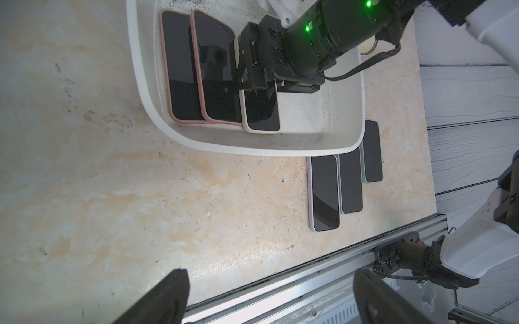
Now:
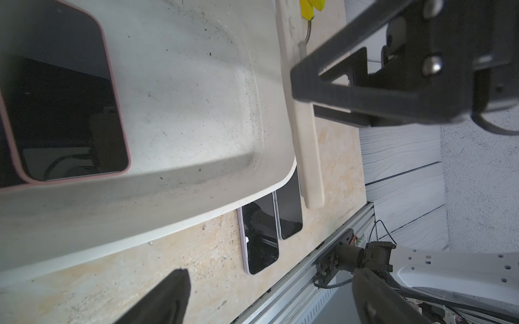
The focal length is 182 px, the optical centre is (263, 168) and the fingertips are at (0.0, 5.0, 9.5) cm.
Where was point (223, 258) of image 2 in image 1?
[294, 210]
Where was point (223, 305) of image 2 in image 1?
[292, 248]
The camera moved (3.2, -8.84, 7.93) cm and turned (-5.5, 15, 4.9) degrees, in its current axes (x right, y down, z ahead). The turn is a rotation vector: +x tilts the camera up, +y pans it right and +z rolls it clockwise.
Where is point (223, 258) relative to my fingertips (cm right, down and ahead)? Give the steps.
In image 1: (294, 210)
Lens distortion: small
Without the rotation = (294, 210) rotated by (5.5, -15, -4.9) degrees = (249, 191)
Shift in y = 191 − 258 = -67 px
Pixels from centre = 191 − 168 = 23 px
Depth = (focal length × move down − pixels from centre × move ahead) ÷ shift = (182 × (-8.84) − 23 × 7.93) ÷ (-67) = (-1608.88 − 182.39) ÷ (-67) = -1791.27 ÷ (-67) = 26.7 cm
Right of the camera ≈ -5.9 cm
Down from the camera ≈ 12.4 cm
Offset = (right, down, depth) − fingertips = (-5.9, 12.4, 26.7) − (0.0, 5.0, 9.5) = (-5.9, 7.4, 17.2) cm
Between the fingers? no
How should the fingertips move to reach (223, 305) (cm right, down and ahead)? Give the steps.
In image 1: (292, 248)
Lens distortion: small
Without the rotation = (292, 248) rotated by (5.5, -15, -4.9) degrees = (250, 227)
Shift in y = 227 − 305 = -78 px
Pixels from centre = 227 − 168 = 59 px
Depth = (focal length × move down − pixels from centre × move ahead) ÷ shift = (182 × (-8.84) − 59 × 7.93) ÷ (-78) = (-1608.88 − 467.87) ÷ (-78) = -2076.75 ÷ (-78) = 26.6 cm
Right of the camera ≈ -5.9 cm
Down from the camera ≈ 18.8 cm
Offset = (right, down, depth) − fingertips = (-5.9, 18.8, 26.6) − (0.0, 5.0, 9.5) = (-5.9, 13.8, 17.1) cm
Between the fingers? no
